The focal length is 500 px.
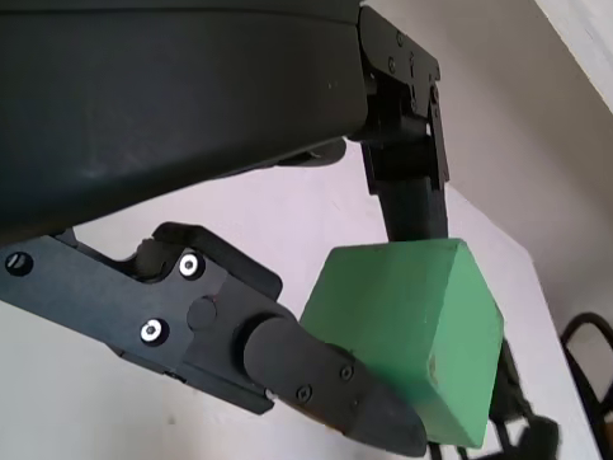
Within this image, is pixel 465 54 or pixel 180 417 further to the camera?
pixel 465 54

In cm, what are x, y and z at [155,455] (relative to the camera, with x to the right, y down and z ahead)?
(-7.9, 11.9, 26.2)

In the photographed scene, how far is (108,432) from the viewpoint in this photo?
252 millimetres

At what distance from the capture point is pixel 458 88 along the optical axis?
61.0cm

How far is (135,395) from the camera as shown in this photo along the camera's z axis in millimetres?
268

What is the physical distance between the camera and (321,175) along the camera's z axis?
0.46 metres

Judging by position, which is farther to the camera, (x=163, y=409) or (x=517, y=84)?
(x=517, y=84)

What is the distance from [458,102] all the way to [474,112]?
2.6 cm

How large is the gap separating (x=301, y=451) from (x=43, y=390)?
0.16 m

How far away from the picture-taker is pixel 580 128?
2.077 ft

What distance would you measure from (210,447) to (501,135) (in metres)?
0.55

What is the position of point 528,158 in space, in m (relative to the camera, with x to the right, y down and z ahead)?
(0.311, -0.100, 0.685)

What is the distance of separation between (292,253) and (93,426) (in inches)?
7.49

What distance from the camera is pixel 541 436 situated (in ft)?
0.75

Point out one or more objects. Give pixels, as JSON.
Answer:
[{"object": "green block", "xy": [408, 336]}]

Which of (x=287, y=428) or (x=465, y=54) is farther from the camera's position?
(x=465, y=54)

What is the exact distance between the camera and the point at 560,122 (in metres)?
0.63

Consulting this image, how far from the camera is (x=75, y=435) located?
24.2 cm
